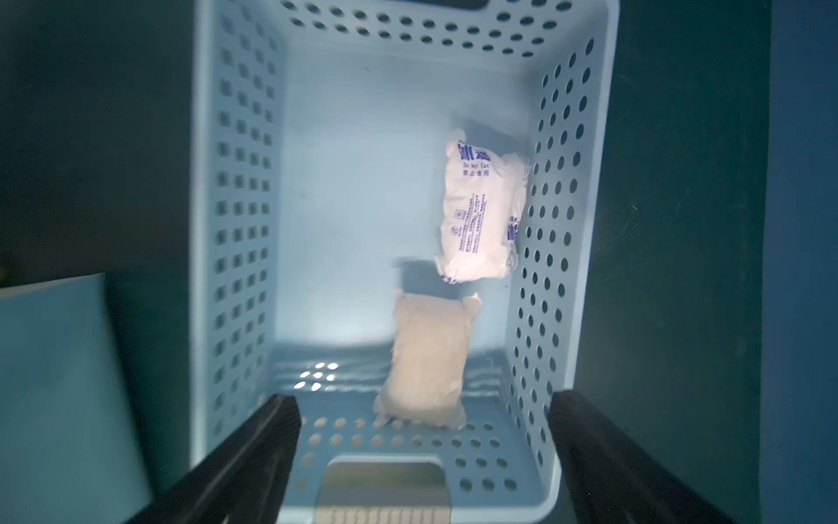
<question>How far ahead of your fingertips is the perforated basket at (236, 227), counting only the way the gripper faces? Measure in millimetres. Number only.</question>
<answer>107</answer>
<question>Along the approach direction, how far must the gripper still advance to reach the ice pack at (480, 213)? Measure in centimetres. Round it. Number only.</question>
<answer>13</answer>
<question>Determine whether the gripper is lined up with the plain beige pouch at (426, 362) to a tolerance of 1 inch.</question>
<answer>No</answer>
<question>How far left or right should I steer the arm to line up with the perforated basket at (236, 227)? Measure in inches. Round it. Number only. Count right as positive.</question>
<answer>-5</answer>
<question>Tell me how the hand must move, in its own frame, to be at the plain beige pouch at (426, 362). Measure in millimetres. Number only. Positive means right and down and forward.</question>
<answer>(4, 80, 97)</answer>
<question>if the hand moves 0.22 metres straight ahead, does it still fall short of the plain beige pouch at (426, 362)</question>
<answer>No</answer>
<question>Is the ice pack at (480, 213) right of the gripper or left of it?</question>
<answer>right</answer>
